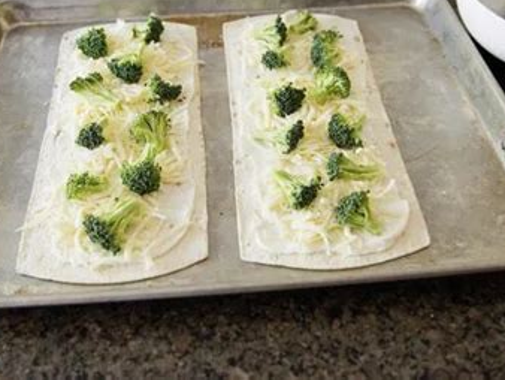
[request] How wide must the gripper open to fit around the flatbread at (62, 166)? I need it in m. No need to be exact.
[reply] roughly 0.12m
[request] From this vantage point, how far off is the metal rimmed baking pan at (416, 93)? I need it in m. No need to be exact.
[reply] roughly 0.80m
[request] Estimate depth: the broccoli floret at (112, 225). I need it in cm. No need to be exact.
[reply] roughly 68cm
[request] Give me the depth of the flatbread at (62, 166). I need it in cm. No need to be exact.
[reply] roughly 74cm
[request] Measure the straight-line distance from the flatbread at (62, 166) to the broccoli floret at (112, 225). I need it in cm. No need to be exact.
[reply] roughly 8cm
